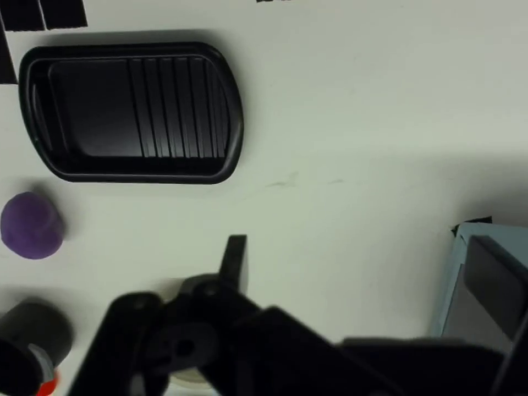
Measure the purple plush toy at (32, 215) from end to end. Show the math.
Actual span ≈ 8.6 cm
Endpoints: (32, 191), (32, 259)
Span in pixels = 259 − 191 = 68 px
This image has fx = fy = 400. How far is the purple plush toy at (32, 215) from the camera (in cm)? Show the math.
Distance from the camera = focal length × actual span ÷ span in pixels = 400 × 8.6 ÷ 68 = 50.6 cm
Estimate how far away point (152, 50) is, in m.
0.426
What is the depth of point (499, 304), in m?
0.135
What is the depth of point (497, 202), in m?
0.454
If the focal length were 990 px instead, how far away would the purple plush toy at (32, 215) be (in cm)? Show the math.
Distance from the camera = focal length × actual span ÷ span in pixels = 990 × 8.6 ÷ 68 = 125.2 cm
